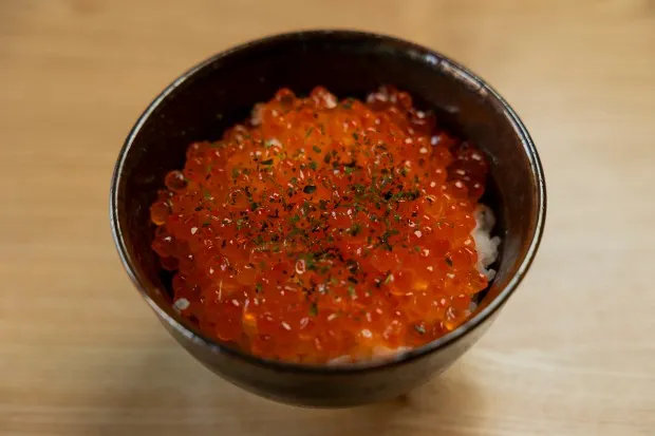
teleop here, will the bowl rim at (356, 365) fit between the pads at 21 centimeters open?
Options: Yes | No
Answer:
Yes
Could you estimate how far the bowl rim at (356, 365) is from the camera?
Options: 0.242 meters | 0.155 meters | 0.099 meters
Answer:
0.242 meters
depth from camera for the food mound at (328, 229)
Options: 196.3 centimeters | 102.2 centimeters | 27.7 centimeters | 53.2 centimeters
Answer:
27.7 centimeters
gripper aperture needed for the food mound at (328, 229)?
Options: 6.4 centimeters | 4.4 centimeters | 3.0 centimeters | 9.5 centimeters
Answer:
9.5 centimeters
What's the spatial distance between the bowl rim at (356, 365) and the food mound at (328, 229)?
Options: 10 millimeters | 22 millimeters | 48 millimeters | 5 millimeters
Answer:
48 millimeters
